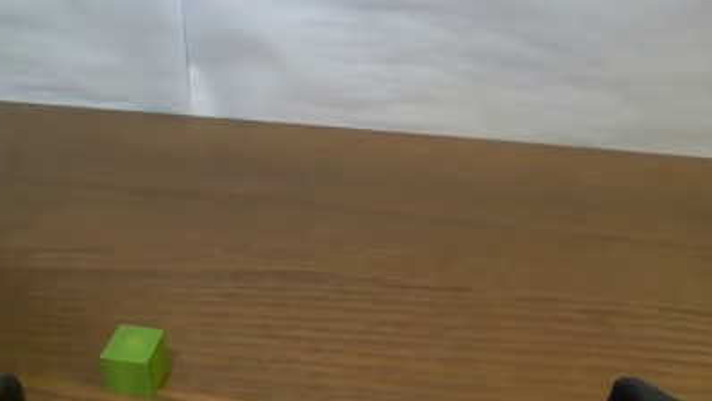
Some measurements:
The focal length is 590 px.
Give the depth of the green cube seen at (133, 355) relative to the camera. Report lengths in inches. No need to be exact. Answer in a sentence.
The estimated depth of the green cube seen at (133, 355) from the camera is 12 in.
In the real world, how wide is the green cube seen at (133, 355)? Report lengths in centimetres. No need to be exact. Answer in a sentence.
A gripper closing on the green cube seen at (133, 355) needs an opening of about 4 cm.
